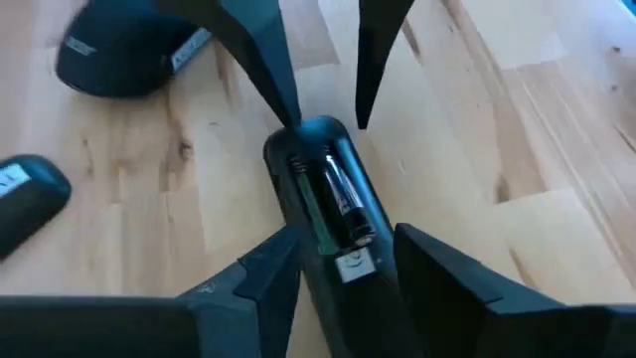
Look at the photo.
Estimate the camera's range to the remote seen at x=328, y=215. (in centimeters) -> Close to 13.3 cm.
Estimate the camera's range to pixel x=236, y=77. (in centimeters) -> Close to 18.3 cm.
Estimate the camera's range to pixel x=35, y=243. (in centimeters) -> Close to 14.7 cm.
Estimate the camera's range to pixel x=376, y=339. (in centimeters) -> Close to 11.5 cm.
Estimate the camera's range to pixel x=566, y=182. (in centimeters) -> Close to 15.0 cm.
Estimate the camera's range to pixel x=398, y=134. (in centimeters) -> Close to 16.4 cm.
